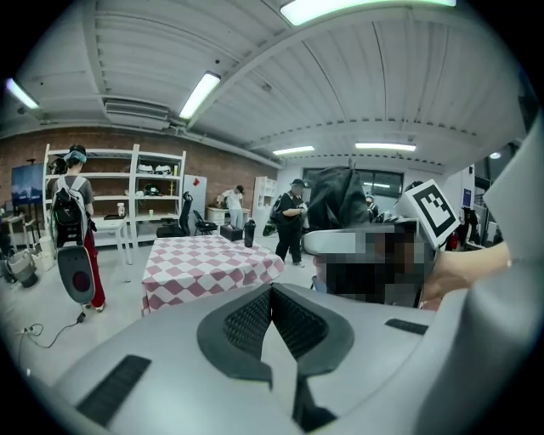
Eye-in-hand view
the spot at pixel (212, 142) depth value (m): 2.96
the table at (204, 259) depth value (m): 0.72
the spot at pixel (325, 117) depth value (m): 2.09
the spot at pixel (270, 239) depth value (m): 3.95
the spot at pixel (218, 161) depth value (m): 3.58
